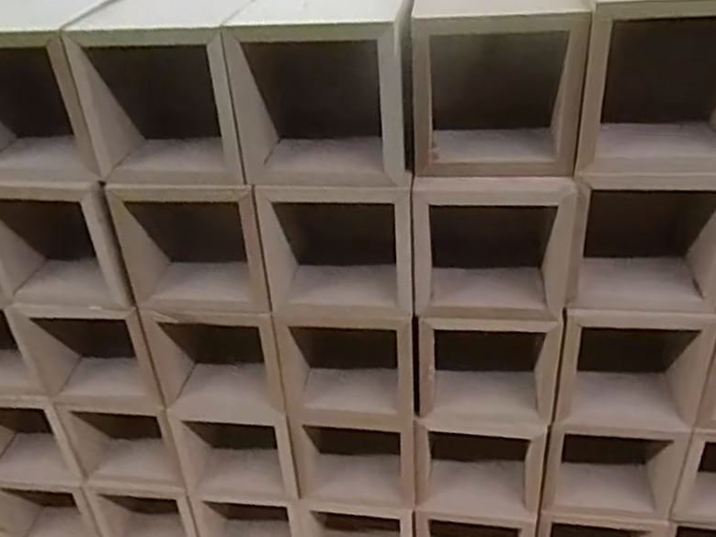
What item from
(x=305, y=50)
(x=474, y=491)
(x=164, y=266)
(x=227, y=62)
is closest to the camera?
(x=227, y=62)

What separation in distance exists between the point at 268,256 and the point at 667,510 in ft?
0.753

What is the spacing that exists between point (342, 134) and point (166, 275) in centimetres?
10.7

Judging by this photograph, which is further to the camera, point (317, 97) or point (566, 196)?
point (317, 97)

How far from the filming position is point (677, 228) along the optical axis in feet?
1.011

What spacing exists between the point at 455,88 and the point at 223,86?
0.368ft

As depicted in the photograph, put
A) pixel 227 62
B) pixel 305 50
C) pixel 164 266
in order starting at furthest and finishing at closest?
pixel 164 266
pixel 305 50
pixel 227 62

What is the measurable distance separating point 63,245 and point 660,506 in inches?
12.48

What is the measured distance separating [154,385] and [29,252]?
8.6 cm

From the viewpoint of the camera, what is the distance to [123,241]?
0.294 meters

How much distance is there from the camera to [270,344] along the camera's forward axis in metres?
0.311

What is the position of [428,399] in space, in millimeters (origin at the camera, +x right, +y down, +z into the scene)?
(33, 61, 322)

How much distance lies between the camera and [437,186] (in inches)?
10.50

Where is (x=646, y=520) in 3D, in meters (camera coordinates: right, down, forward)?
(0.144, 0.126, 0.346)

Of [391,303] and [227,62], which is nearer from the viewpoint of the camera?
[227,62]

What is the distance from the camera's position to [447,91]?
0.314 metres

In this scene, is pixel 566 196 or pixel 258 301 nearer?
pixel 566 196

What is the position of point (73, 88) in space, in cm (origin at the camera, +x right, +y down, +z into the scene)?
(-10.8, -6.8, 26.2)

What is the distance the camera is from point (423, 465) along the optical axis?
0.341m

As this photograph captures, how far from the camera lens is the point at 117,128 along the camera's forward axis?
281 millimetres

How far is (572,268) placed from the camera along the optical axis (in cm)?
27.6

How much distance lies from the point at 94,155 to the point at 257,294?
3.41 inches

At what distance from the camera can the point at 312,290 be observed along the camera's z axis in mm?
304
